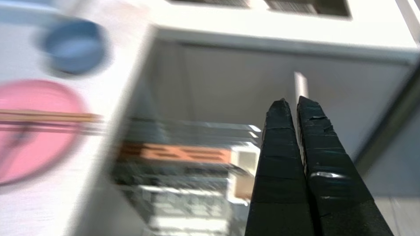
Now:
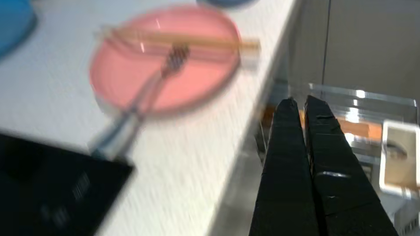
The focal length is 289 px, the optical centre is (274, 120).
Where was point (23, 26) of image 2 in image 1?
out of view
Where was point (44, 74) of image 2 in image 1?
out of view
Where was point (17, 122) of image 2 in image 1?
out of view
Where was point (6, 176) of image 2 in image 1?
out of view
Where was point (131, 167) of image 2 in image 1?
out of view
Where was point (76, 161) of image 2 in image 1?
out of view
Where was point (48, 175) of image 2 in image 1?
out of view
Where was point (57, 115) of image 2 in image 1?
out of view
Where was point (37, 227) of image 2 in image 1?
out of view
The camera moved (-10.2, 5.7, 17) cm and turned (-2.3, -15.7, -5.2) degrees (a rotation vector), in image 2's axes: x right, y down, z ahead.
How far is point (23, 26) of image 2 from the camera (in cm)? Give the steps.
Match in image 1: out of view, so can't triangulate
Depth ≈ 47.5 cm
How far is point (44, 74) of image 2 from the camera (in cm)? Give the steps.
Match in image 1: out of view, so can't triangulate
Depth ≈ 42.6 cm
